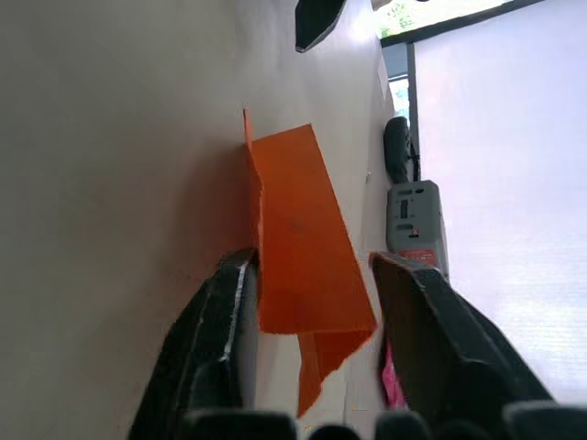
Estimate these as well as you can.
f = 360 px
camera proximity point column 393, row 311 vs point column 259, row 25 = point column 393, row 311
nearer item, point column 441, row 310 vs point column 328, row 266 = point column 441, row 310
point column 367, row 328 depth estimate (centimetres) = 12
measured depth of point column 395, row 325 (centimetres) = 9
